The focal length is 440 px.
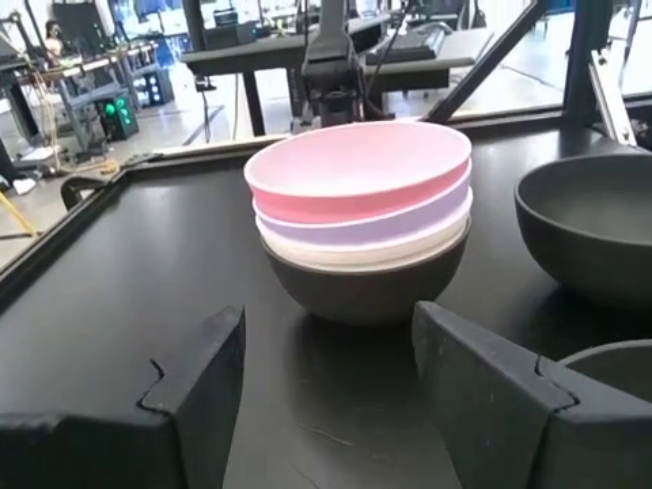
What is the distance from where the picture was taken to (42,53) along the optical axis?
3.62 m

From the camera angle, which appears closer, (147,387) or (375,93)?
(147,387)

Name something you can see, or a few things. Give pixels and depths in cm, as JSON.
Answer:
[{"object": "white bowl", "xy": [363, 251], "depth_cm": 24.6}, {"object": "pink bowl", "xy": [359, 166], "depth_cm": 35.3}, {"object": "lavender bowl", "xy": [376, 220], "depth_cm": 24.0}, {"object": "black bowl", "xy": [363, 288], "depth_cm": 25.7}]

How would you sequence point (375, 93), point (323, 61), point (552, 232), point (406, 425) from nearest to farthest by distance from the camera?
point (406, 425) < point (552, 232) < point (323, 61) < point (375, 93)

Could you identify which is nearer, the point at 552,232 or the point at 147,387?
the point at 147,387

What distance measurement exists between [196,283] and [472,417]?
0.38 metres

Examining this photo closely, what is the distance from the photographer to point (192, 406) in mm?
63

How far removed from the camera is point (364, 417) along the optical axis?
0.882 ft

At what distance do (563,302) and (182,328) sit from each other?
0.986 feet

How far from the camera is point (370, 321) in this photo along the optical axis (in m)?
0.28

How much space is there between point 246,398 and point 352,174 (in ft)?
0.61

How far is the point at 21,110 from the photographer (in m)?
3.81

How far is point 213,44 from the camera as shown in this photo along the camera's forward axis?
1251 mm

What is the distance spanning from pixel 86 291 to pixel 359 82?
0.49 metres

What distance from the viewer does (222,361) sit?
7.9 centimetres

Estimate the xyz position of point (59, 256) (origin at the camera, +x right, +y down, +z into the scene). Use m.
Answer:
(-0.327, 0.014, 0.510)

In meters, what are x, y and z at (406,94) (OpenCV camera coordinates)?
(0.181, -0.342, 1.022)

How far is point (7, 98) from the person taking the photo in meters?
3.73
